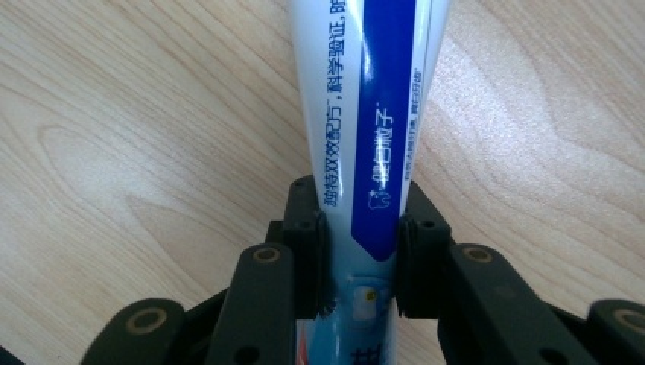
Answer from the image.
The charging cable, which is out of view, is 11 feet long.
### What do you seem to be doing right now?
Gripping a toothpaste tube

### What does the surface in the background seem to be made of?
Wood or wood-look laminate

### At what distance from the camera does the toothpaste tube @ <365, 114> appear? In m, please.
Approximately 0.068 m.

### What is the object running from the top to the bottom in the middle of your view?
It is a white and blue toothpaste tube with Chinese writing on it.

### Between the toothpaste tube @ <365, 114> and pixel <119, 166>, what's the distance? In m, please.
Approximately 0.108 m.

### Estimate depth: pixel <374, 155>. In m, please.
Approximately 0.070 m.

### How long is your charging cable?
11 feet

